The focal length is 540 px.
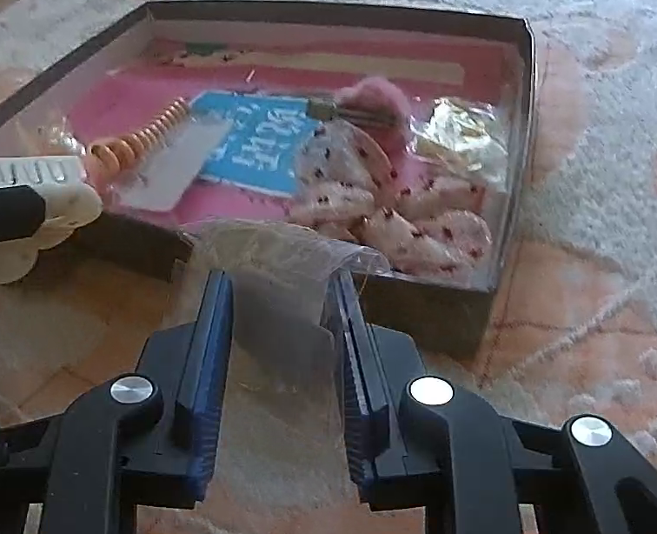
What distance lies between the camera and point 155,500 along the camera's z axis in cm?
7.0

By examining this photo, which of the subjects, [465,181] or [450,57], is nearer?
[465,181]

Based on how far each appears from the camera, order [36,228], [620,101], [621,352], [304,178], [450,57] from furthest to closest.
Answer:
[450,57] → [620,101] → [304,178] → [621,352] → [36,228]

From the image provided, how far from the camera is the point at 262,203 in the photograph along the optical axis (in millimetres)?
258

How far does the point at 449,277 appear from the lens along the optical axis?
0.178 m

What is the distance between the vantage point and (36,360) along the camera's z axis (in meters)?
0.201

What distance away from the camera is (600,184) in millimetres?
250

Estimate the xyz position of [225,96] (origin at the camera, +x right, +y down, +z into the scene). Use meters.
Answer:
(-0.066, -0.108, 0.327)

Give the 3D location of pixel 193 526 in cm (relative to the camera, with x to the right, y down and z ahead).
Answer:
(-4.0, 8.5, 15.3)

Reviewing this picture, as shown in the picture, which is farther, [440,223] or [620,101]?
[620,101]

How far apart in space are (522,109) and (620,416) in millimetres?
163

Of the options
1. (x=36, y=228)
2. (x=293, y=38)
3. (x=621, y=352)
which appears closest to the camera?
(x=36, y=228)

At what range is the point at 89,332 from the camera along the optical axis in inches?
8.33

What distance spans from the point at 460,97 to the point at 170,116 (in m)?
0.176

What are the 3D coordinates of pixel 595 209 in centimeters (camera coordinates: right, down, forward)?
(13.2, -2.3, 23.9)

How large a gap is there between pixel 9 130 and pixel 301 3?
0.224 metres

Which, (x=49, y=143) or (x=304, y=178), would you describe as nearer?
(x=304, y=178)

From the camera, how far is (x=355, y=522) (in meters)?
0.151

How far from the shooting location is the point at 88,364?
20.1 centimetres

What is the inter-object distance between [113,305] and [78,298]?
19mm

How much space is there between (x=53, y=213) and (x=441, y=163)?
6.43 inches

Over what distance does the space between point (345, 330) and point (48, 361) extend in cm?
15.9

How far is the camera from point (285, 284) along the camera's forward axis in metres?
0.125
